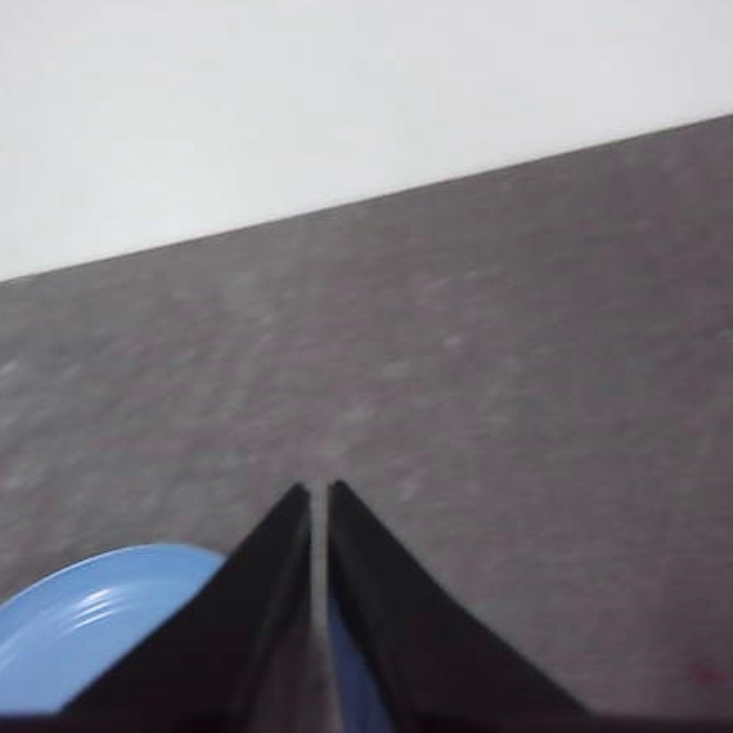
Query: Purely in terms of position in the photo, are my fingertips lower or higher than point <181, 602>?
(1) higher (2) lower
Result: 1
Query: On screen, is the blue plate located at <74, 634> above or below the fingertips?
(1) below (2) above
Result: 1
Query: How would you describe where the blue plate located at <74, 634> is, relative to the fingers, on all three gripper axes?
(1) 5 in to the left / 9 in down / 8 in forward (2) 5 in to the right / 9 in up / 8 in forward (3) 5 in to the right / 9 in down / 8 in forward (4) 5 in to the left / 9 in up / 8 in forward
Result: 1
